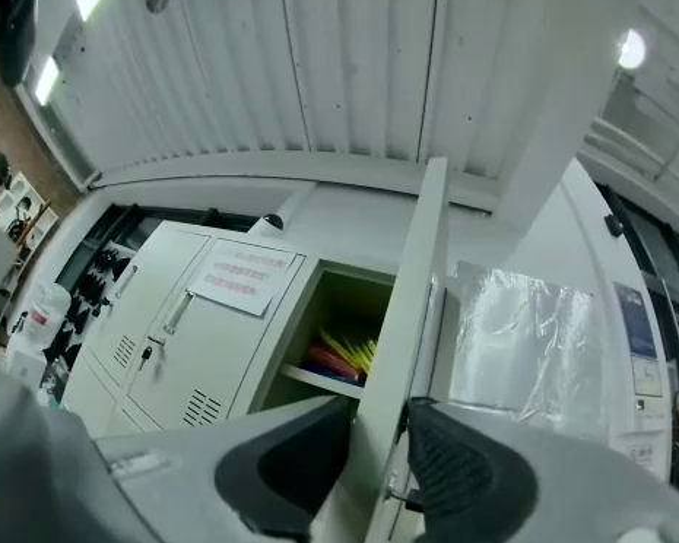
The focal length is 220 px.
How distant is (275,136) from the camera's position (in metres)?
1.47

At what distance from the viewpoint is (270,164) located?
4.972 feet

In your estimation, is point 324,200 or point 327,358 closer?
point 327,358

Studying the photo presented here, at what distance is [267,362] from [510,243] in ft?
4.07

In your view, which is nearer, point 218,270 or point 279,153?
point 218,270

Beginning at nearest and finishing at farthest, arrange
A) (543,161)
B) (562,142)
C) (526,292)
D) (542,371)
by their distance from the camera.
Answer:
1. (542,371)
2. (526,292)
3. (562,142)
4. (543,161)

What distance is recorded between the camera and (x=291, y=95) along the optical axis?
1182mm

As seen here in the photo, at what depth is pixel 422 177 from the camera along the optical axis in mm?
1182

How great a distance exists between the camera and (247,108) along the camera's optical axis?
1.34 metres

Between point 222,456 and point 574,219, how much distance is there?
1.96m

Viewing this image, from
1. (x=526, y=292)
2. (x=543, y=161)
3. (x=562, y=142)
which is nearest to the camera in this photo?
(x=526, y=292)

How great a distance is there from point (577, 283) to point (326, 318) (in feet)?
4.22

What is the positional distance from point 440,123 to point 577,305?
1.11 metres

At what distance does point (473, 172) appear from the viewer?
1132 millimetres

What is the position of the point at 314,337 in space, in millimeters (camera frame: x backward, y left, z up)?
(-503, 60, -153)

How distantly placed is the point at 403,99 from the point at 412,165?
0.39 metres

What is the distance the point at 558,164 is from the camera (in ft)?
2.10

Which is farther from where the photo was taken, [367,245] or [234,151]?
[234,151]

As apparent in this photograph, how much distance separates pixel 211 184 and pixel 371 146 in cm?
127.2

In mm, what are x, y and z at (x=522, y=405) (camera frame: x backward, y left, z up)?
(-278, -330, -248)

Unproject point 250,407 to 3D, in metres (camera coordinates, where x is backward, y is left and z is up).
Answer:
(-0.312, 0.150, -0.213)

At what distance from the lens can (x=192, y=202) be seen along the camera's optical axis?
1944 mm

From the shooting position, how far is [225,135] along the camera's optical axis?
61.70 inches
